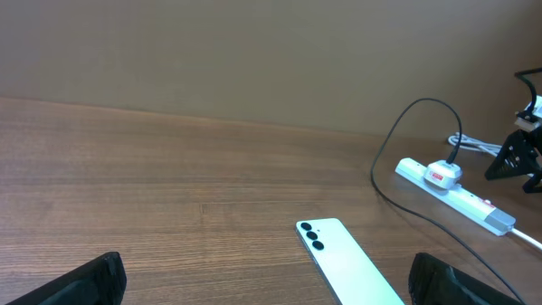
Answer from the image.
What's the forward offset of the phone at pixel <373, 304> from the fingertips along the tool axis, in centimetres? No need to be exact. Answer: 13 centimetres.
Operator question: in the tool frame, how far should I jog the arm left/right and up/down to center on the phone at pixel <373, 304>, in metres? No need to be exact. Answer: Right by 0.10 metres, down by 0.19 metres.
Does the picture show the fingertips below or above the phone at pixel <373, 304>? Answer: Above.
